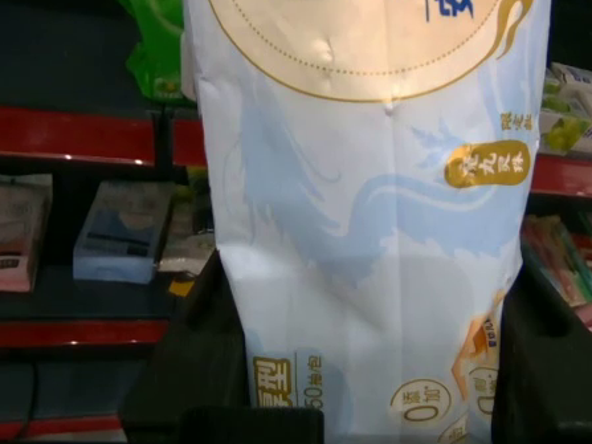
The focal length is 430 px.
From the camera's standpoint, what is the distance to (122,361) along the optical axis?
1.019 metres

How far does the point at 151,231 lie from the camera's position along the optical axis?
0.736 meters

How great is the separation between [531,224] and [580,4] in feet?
1.425

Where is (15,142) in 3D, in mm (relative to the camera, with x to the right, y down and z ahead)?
(-226, -64, 369)

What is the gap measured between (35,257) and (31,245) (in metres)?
0.019

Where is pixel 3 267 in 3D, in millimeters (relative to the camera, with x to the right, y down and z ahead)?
(-426, 66, 668)

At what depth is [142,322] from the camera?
2.305 feet

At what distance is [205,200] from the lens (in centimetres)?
76.2

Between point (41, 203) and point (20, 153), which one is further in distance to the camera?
point (41, 203)

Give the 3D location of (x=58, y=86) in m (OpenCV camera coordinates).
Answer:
(-0.200, -0.114, 0.383)

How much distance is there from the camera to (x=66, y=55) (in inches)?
16.08

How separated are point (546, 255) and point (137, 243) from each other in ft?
2.564

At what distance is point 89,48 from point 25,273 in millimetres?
403

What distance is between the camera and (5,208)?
0.730 metres

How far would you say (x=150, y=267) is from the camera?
0.710 metres

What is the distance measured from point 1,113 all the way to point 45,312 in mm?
411

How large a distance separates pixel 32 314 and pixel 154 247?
0.194 metres

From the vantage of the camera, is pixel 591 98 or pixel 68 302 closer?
pixel 591 98

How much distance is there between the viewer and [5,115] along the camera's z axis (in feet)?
1.190

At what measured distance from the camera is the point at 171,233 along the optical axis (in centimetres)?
74.5
